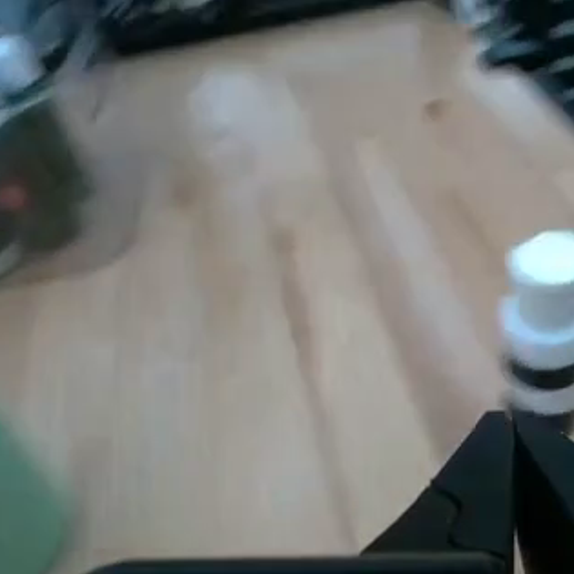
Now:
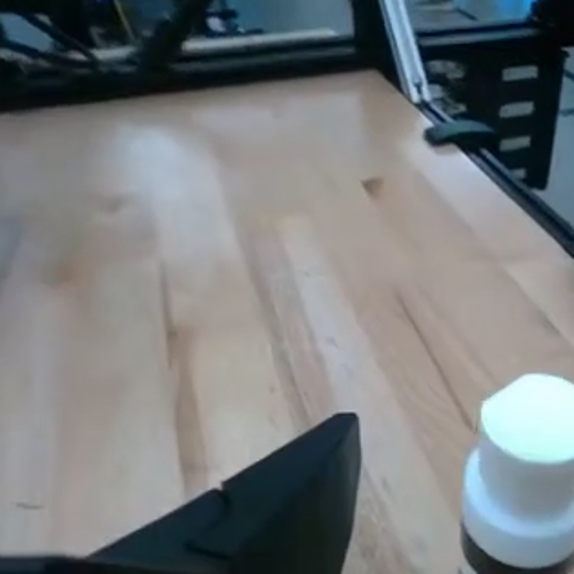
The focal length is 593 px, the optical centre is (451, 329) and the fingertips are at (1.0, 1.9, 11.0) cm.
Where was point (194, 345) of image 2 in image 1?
[293, 244]
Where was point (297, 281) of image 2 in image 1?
[372, 193]
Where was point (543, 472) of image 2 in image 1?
[553, 292]
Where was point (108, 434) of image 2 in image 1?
[236, 312]
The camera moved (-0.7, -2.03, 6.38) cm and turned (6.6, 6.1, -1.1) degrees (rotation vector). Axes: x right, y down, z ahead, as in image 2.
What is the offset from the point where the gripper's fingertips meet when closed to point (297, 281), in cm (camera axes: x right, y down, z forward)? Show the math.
Match in image 1: (372, 193)
Lens distortion: small
Without the rotation = (372, 193) rotated by (-6.6, -6.1, 1.1) degrees = (311, 259)
Parallax in y = 259 - 281 = -22 px
Pixels from centre = 259 - 329 = -70 px
Depth = (focal length × move down - pixels from centre × move ahead) / parallax = (593 × (-2.03) - (-70) × 6.38) / (-22) = (-1203.79 - (-446.6)) / (-22) = -757.19 / (-22) = 34.4 cm
Right of the camera = (x - centre x) × depth / focal length = (297 - 451) × 34.4 / 593 = -8.9 cm
Down from the camera = (y - centre y) × depth / focal length = (281 - 329) × 34.4 / 593 = -2.8 cm
Offset = (right, down, depth) - fingertips = (-8.9, -2.8, 34.4) - (1.0, 1.9, 11.0) = (-9.9, -4.7, 23.4) cm
Between the fingers? no
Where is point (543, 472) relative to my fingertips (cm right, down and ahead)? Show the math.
Match in image 1: (553, 292)
Lens distortion: small
Without the rotation = (553, 292) rotated by (-6.6, -6.1, 1.1) degrees = (489, 362)
Parallax in y = 362 - 472 = -110 px
Pixels from centre = 362 - 329 = 33 px
Depth = (focal length × move down - pixels from centre × move ahead) / parallax = (593 × (-2.03) - 33 × 6.38) / (-110) = (-1203.79 - 210.54) / (-110) = -1414.33 / (-110) = 12.9 cm
Right of the camera = (x - centre x) × depth / focal length = (543 - 451) × 12.9 / 593 = 2.0 cm
Down from the camera = (y - centre y) × depth / focal length = (472 - 329) × 12.9 / 593 = 3.1 cm
Offset = (right, down, depth) - fingertips = (2.0, 3.1, 12.9) - (1.0, 1.9, 11.0) = (1.0, 1.2, 1.9) cm
Between the fingers? maybe
